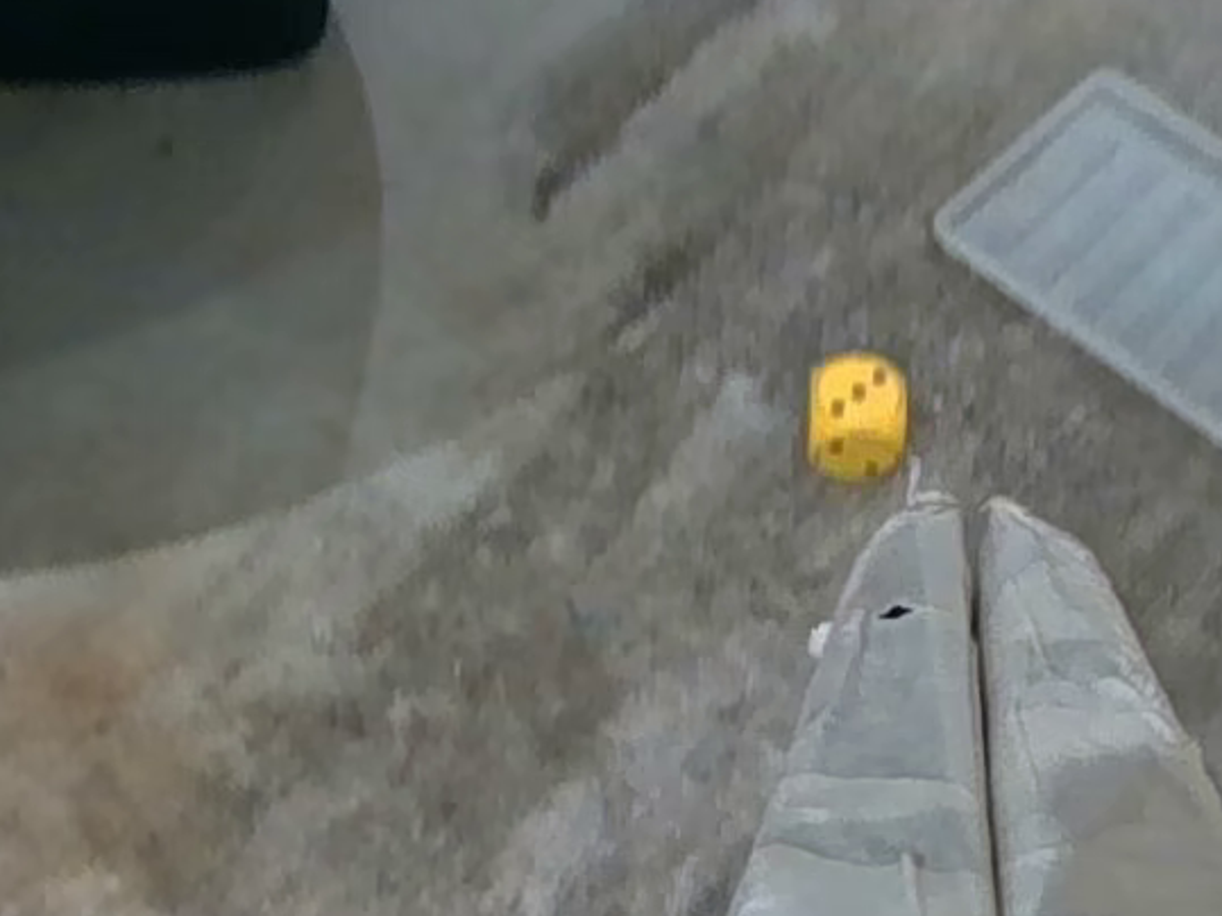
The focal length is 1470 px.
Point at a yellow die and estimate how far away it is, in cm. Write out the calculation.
Position in the image: (860, 384)
Edge pixels: (858, 354), (858, 479)
Apparent span = 479 - 354 = 125 px
Actual span ≈ 6.5 cm
Distance from the camera = focal length · actual span / apparent span = 1470 · 6.5 / 125 = 76.4 cm
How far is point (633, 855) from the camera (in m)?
0.699
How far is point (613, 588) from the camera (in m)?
0.758
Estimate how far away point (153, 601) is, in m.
0.739
